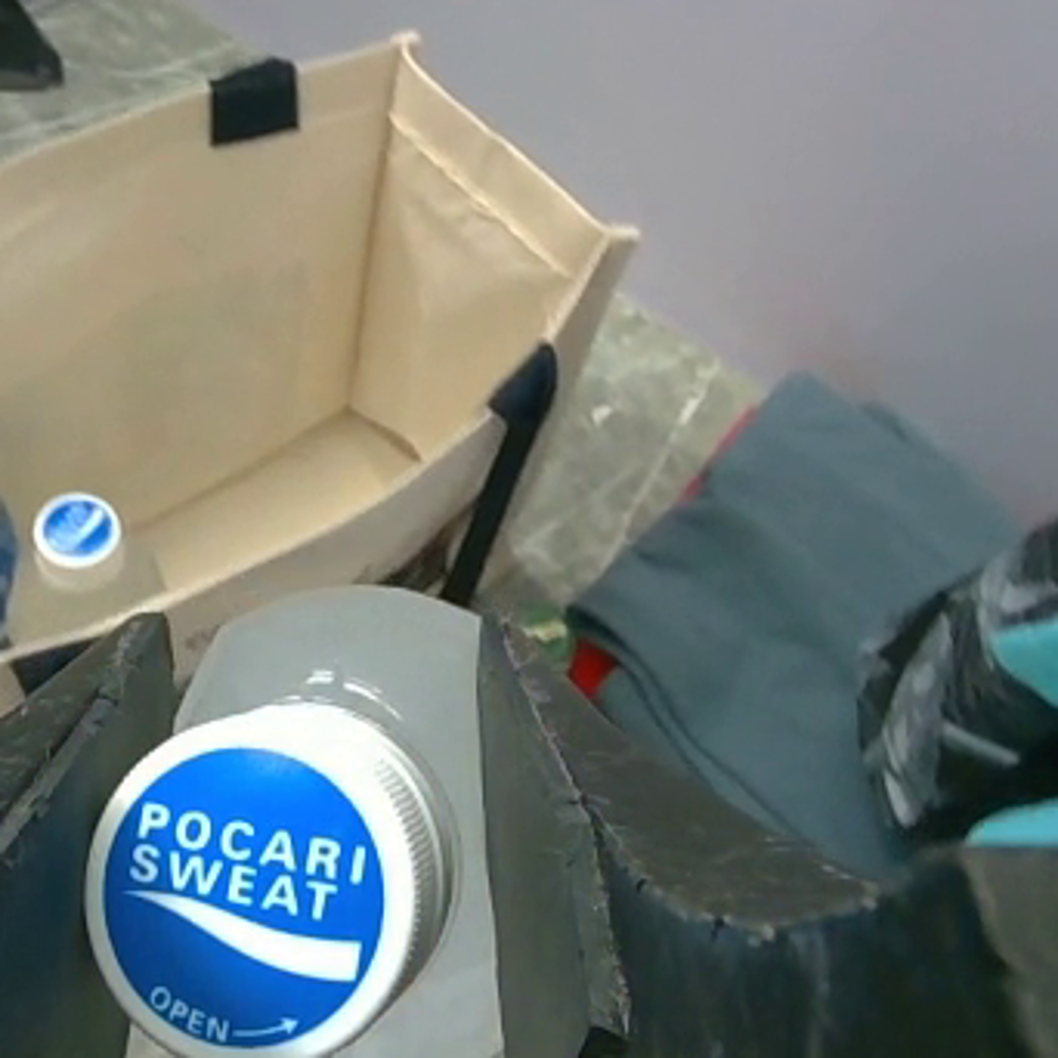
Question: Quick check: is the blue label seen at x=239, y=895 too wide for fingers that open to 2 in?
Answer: No

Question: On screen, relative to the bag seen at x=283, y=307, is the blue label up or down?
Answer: Down

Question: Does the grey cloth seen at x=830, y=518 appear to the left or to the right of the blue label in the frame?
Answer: Right

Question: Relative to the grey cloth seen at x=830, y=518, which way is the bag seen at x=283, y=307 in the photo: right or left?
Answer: Left

